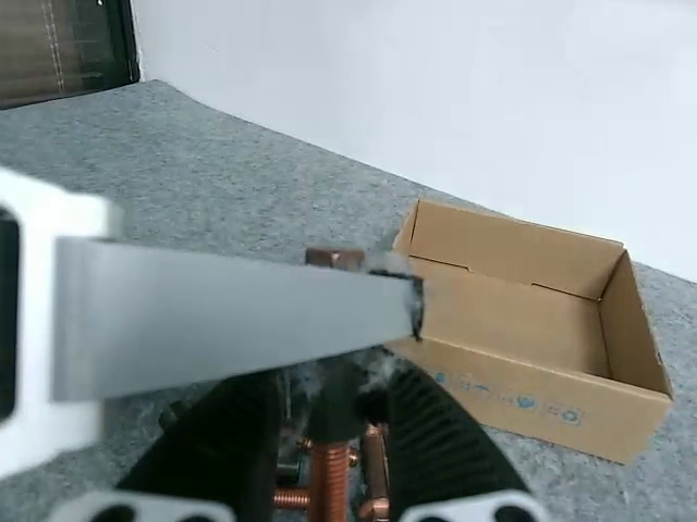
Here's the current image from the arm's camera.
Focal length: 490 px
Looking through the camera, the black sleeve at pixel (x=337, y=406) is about 11.4 cm away.
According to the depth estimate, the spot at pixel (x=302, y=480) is 23.2 cm from the camera.
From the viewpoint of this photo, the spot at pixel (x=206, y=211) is 43.3 cm away.
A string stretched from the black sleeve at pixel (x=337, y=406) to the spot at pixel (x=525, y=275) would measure 30.2 cm.
